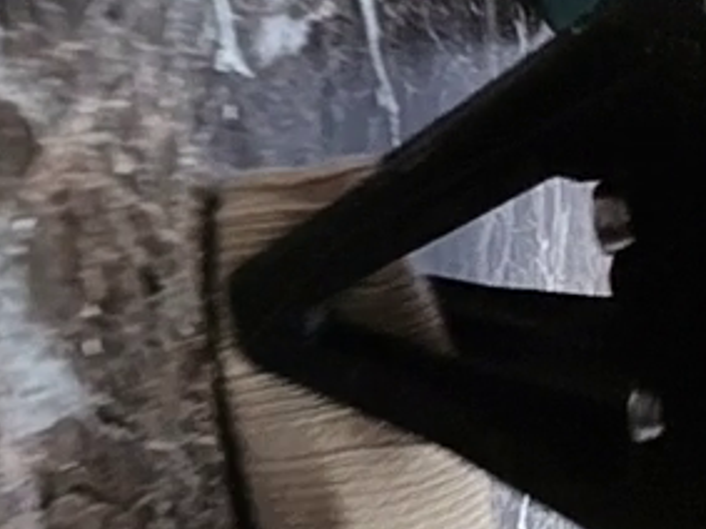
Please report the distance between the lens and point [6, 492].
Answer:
About 10 centimeters.
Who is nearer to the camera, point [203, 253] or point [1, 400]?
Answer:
Point [1, 400].
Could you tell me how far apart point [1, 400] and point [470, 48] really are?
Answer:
About 16 centimeters.
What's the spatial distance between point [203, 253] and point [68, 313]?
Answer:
About 3 centimeters.
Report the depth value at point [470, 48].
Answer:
About 22 centimeters.
